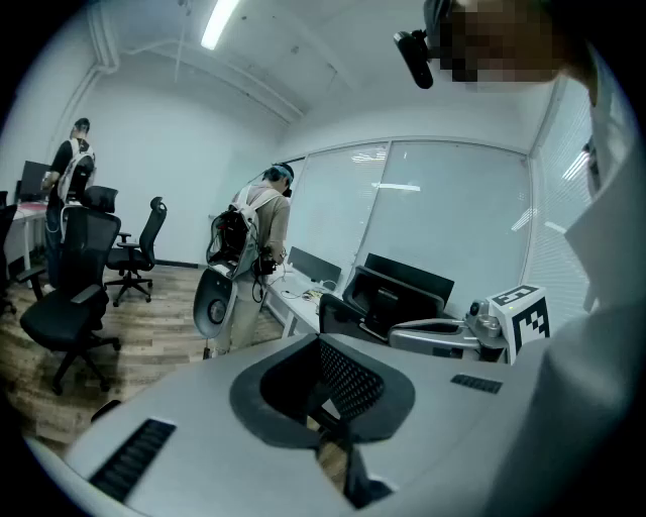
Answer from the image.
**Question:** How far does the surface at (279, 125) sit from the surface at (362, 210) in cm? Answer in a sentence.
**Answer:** A straight line from the surface at (362, 210) to the surface at (279, 125) would be 285 cm long.

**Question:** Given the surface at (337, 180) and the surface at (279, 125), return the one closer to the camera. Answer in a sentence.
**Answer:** In this photo, of the surface at (337, 180) and the surface at (279, 125), the one closer to the camera is the surface at (337, 180).

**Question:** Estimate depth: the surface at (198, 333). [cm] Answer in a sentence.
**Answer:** The surface at (198, 333) lies at roughly 116 cm from the camera.

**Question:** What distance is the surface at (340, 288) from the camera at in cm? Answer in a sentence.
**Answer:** The surface at (340, 288) sits 141 cm from the camera.

